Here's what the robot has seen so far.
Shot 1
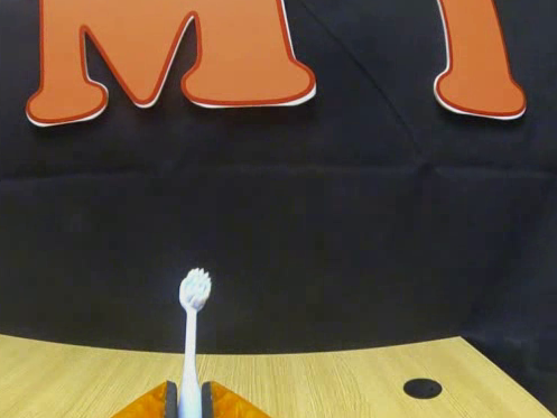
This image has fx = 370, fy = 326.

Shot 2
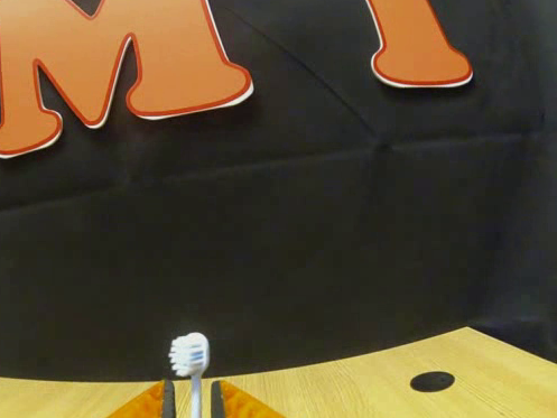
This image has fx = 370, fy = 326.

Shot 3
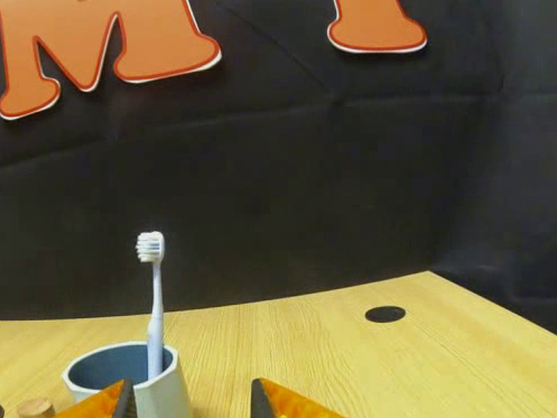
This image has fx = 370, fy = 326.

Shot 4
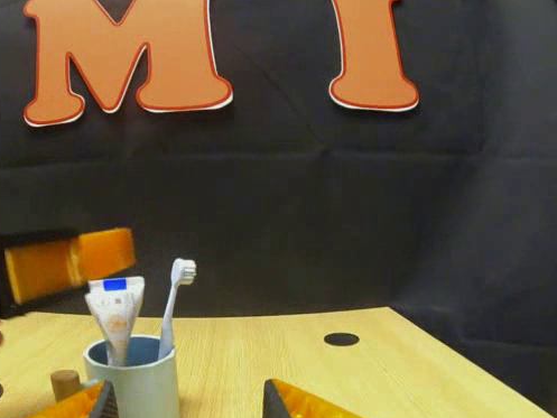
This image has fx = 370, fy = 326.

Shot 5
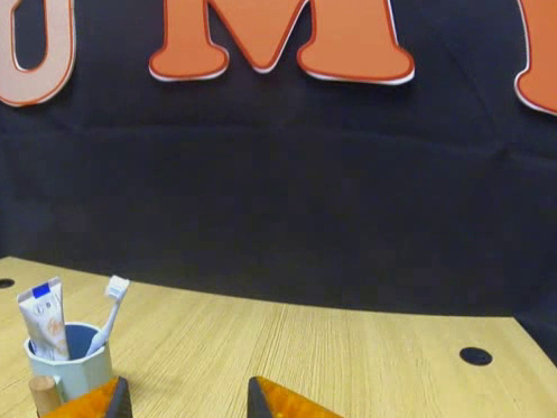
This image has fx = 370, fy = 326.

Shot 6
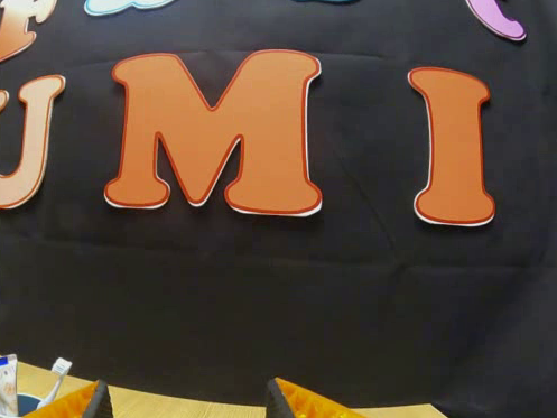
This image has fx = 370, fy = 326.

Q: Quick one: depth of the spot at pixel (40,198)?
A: 58.0 cm.
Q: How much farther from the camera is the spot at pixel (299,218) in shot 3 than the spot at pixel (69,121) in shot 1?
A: 13.8 cm.
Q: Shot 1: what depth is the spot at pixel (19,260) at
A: 43.4 cm.
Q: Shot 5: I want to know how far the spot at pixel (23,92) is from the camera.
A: 52.2 cm.
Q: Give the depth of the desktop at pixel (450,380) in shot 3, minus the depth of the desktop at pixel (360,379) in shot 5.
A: -18.2 cm.
